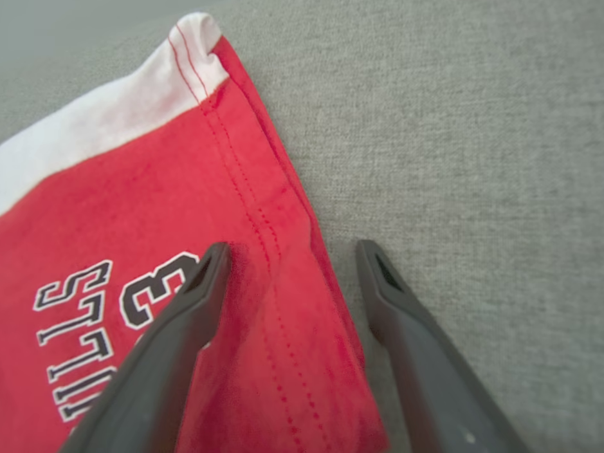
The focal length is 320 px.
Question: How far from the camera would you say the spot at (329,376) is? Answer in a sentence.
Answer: It's roughly 83 mm from the lens.

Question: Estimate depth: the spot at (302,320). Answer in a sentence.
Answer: That's 89 mm.

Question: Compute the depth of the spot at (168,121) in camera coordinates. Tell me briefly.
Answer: Close to 129 mm.

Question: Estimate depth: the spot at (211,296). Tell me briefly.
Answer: Depth: 84 mm.

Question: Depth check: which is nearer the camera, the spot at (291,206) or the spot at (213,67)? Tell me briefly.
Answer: Looks like the spot at (291,206).

